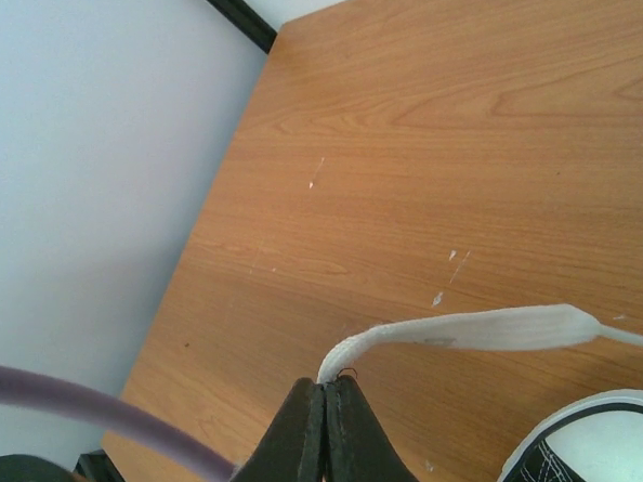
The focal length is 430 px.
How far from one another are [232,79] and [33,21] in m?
0.28

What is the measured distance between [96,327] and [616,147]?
657 millimetres

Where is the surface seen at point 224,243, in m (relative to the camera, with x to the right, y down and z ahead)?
(-0.131, 0.003, 0.572)

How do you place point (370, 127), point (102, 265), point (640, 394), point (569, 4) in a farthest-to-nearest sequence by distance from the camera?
point (102, 265) > point (370, 127) > point (569, 4) > point (640, 394)

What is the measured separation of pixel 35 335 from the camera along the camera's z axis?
566mm

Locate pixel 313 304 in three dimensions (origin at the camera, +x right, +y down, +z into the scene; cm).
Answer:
(-0.8, 6.4, 42.6)

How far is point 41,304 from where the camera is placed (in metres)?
0.57

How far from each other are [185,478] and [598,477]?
401 mm

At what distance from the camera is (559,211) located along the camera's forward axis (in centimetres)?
30.6

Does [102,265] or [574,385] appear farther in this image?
[102,265]

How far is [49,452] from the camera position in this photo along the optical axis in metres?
0.59

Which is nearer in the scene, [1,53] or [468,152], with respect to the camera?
[468,152]

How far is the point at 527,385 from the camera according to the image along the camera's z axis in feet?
0.91

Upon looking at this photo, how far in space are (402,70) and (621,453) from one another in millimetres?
400

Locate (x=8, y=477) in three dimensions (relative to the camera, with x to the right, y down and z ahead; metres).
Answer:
(-0.094, 0.071, 0.124)

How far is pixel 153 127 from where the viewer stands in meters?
0.64

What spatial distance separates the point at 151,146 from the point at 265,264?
0.966 feet

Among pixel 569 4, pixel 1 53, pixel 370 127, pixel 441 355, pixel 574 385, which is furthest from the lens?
pixel 1 53

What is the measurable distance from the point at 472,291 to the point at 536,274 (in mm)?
47

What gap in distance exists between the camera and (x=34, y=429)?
0.58 m

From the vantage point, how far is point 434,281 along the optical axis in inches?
13.76

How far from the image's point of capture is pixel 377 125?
1.522 ft

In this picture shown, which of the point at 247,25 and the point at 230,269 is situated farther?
the point at 247,25
